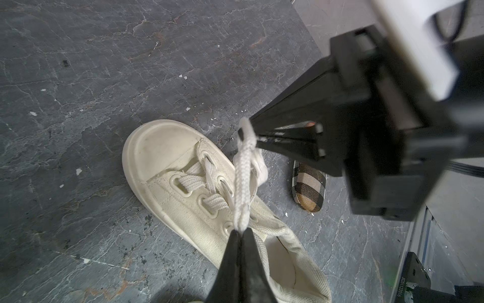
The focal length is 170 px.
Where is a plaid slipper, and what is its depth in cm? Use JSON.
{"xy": [309, 186], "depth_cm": 26.3}
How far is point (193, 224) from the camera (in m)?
0.16
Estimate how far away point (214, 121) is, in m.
0.26
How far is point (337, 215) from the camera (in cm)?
32.3
